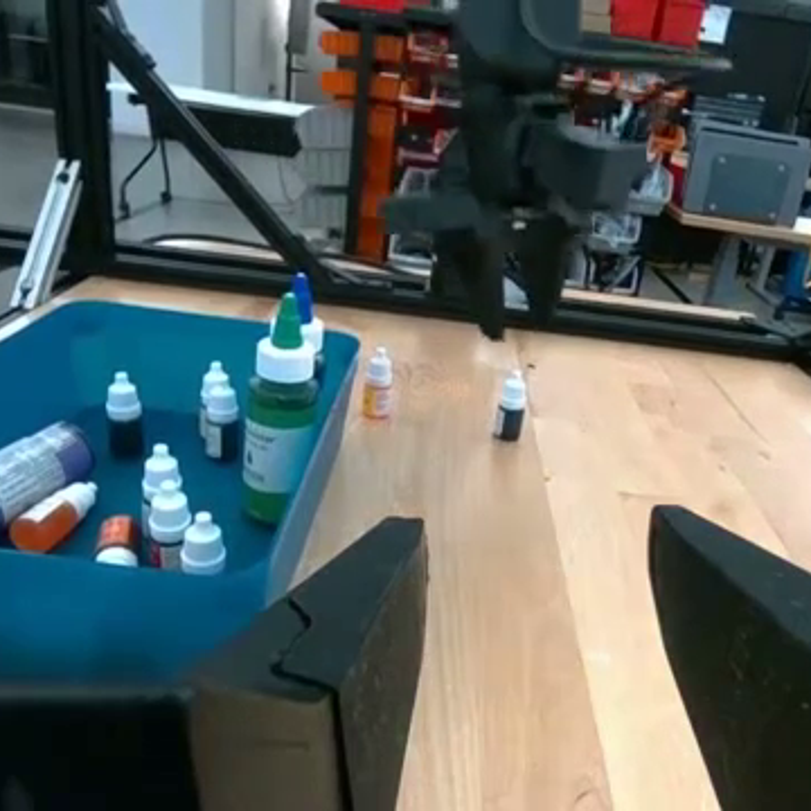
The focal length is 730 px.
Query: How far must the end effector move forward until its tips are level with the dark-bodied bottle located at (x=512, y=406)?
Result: ~36.8 centimeters.
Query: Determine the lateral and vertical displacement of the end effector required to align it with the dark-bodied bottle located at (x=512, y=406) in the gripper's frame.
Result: Right 1.6 centimeters, down 11.6 centimeters.
